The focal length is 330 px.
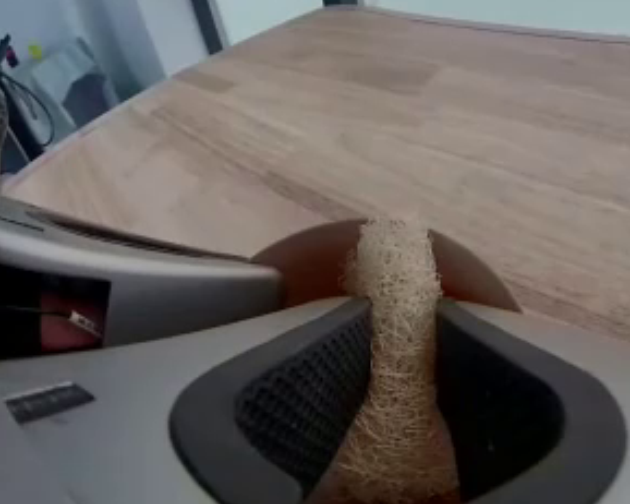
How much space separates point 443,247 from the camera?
11.3cm

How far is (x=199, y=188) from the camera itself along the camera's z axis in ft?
0.845

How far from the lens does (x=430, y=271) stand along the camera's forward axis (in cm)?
11.0

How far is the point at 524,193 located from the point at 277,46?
0.414 meters

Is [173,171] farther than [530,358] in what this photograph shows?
Yes

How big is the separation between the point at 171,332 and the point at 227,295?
0.021 meters

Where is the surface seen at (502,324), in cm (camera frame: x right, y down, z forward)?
(5.2, 2.4, 8.8)

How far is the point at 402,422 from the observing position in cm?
10.9

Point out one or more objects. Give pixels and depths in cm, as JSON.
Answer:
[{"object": "beige loofah scrubber", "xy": [395, 372], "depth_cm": 11.1}]

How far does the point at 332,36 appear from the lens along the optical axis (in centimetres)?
40.8

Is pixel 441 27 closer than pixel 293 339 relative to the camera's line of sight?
No

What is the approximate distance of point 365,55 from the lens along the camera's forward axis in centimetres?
34.1

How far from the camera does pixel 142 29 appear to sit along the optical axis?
122.1 cm

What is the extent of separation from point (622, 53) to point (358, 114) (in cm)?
32.6

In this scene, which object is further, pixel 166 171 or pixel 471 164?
pixel 166 171

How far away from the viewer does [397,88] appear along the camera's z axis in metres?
0.276

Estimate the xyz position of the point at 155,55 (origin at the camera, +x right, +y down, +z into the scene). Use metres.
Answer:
(-0.766, -0.800, 1.295)

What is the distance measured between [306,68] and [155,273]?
0.342 m
